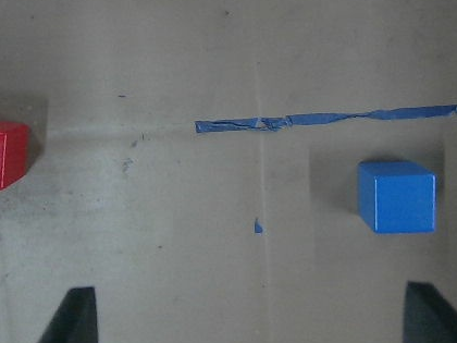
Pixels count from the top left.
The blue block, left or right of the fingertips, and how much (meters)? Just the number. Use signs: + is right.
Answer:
0.135
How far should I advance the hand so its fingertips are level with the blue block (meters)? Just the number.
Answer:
0.242
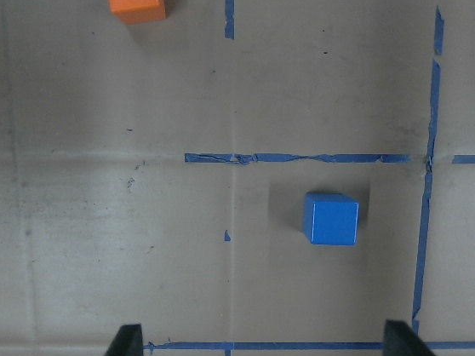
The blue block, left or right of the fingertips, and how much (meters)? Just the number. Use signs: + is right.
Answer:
0.093
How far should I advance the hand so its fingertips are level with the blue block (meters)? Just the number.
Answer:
0.264
